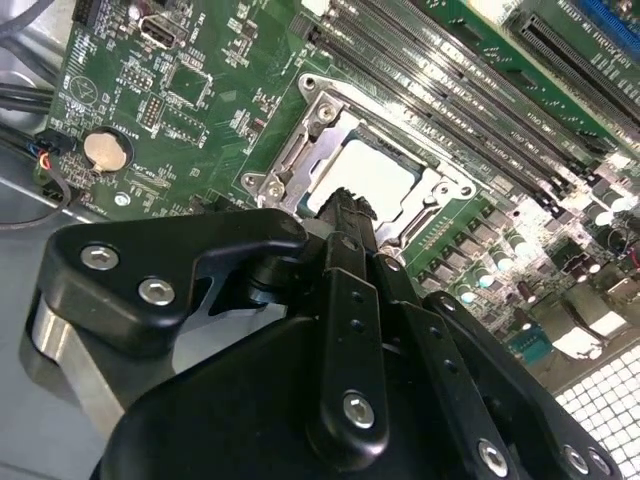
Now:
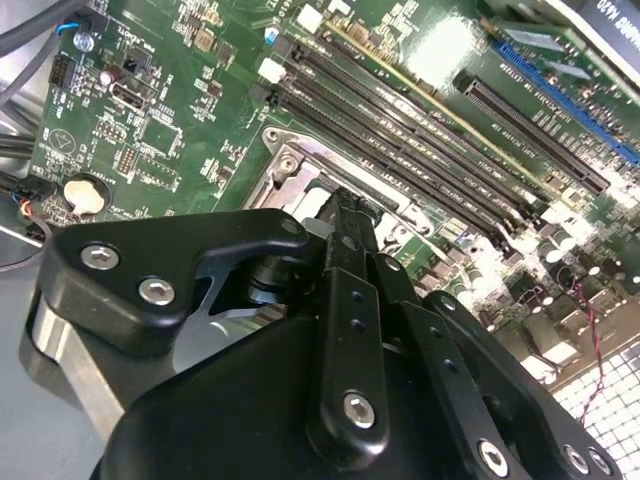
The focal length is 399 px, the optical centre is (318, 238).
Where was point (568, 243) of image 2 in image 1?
[619, 204]
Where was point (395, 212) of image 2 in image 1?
[436, 170]
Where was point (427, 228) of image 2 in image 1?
[469, 188]
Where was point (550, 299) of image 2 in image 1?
[597, 267]
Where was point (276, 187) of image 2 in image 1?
[311, 140]
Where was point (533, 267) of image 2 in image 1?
[578, 233]
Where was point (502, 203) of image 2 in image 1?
[549, 160]
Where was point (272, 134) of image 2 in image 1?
[309, 82]
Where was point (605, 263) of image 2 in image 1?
out of view
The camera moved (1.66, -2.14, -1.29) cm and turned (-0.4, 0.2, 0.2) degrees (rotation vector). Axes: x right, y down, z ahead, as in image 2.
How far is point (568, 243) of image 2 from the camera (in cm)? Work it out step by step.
Match in image 1: (619, 204)
Lens distortion: small
With the camera's turn undone = (619, 204) rotated by (0.4, -0.2, -0.2) degrees = (617, 200)
Shift in x = 617 - 568 = 49 px
Pixels from centre = 617 - 318 = 299 px
Depth = (focal length × move right - pixels from centre × move ahead) / shift = (399 × 1.66 - 299 × (-1.29)) / 49 = (662.34 - (-385.71)) / 49 = 1048.05 / 49 = 21.4 cm
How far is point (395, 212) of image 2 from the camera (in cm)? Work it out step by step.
Match in image 1: (436, 170)
Lens distortion: small
With the camera's turn undone = (436, 170) rotated by (0.4, -0.2, -0.2) degrees = (434, 167)
Shift in y = 167 - 212 = -45 px
Pixels from centre = 167 - 238 = -71 px
Depth = (focal length × move down - pixels from centre × move ahead) / shift = (399 × (-2.14) - (-71) × (-1.29)) / (-45) = (-853.86 - 91.59) / (-45) = -945.45 / (-45) = 21.0 cm
